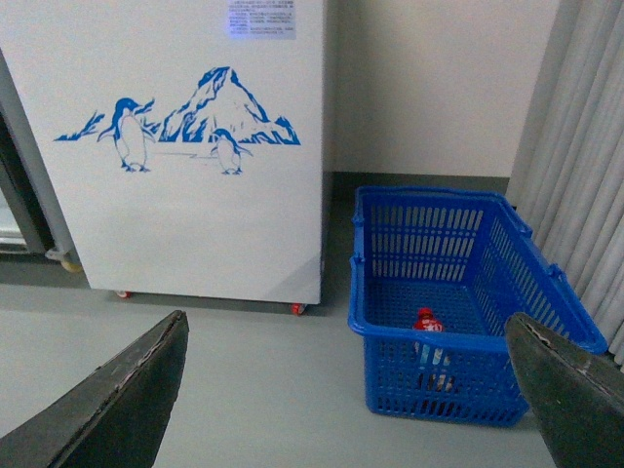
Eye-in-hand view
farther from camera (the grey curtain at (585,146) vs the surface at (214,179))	grey curtain at (585,146)
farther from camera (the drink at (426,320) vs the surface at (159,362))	drink at (426,320)
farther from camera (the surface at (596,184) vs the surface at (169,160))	surface at (596,184)
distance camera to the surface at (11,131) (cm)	73.7
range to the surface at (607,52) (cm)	73.1
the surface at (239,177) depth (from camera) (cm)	67.0
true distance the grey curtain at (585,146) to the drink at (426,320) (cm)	48.8
